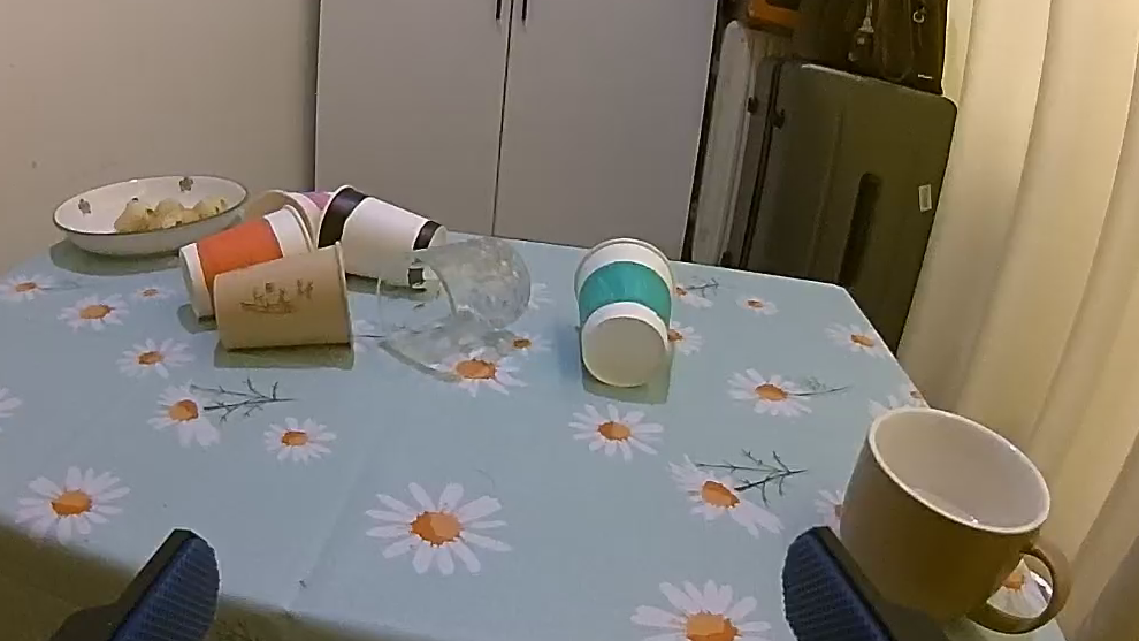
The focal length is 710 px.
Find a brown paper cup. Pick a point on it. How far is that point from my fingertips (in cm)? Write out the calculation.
Where the fingertips would meet: pixel (500, 539), depth ~ 12.9 cm
Brown paper cup: pixel (296, 299), depth ~ 44.3 cm
Forward = object depth - fingertip depth = 44.3 - 12.9 = 31.4 cm
Right of the fingertips ~ -12.9 cm
Down from the fingertips ~ -6.5 cm
Distance = sqrt(forward**2 + right**2 + down**2) = sqrt(31.4**2 + (-12.9)**2 + (-6.5)**2) = 34.6 cm
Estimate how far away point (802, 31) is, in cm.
120.0
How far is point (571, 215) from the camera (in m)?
1.851
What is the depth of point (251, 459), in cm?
36.1
